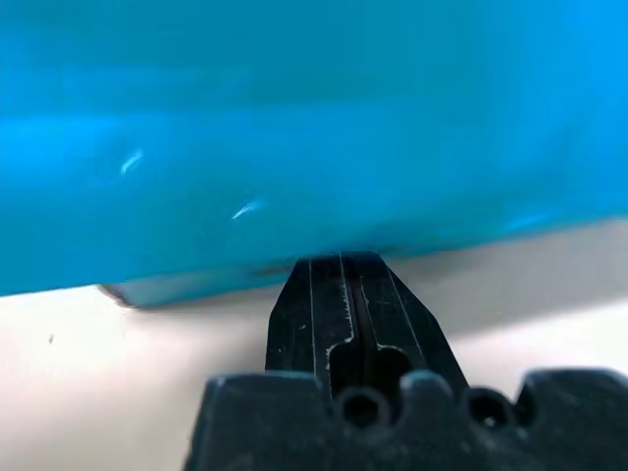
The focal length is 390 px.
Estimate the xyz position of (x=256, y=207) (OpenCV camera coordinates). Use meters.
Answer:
(-0.009, -0.005, 0.067)

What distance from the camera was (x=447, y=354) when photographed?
0.061 metres

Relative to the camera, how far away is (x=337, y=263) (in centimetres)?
7.7

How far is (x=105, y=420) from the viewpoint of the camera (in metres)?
0.101

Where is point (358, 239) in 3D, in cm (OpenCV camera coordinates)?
(1.0, 0.1, 7.6)

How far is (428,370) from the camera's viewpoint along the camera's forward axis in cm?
5.8

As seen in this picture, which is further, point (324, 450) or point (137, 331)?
point (137, 331)

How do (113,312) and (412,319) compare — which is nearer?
(412,319)

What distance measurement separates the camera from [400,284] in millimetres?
73

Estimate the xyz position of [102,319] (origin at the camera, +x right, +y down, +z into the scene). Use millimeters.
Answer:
(-61, 25, 113)

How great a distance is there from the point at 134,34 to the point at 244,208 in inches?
1.21

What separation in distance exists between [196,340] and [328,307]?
0.201 ft

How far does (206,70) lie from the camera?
62 mm

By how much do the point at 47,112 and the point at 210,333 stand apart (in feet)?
0.240

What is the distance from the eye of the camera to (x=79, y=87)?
2.44 inches

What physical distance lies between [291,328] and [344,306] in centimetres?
1.0

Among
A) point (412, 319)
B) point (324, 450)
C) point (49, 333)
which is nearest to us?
point (324, 450)

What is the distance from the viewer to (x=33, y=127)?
0.204 ft

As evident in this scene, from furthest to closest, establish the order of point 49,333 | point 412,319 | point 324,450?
point 49,333, point 412,319, point 324,450

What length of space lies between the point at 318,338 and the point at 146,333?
0.072m

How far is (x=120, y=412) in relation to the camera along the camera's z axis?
0.102 meters

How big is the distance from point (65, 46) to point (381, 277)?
0.065m
